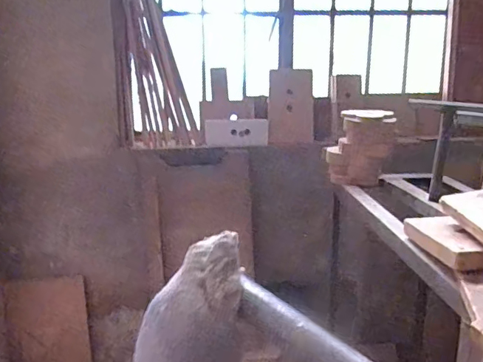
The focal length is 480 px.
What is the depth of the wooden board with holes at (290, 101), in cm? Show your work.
Edge pixels: (290, 68), (290, 143)
Actual span ≈ 28.5 cm
Apparent span = 143 − 68 = 75 px
Depth = focal length × actual span ÷ apparent span = 480 × 28.5 ÷ 75 = 182.4 cm
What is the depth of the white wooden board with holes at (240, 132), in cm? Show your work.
Edge pixels: (204, 133), (268, 132)
Actual span ≈ 24.3 cm
Apparent span = √((268 − 204)² + (133 − 132)²) = 64 px
Depth = focal length × actual span ÷ apparent span = 480 × 24.3 ÷ 64 = 182.2 cm
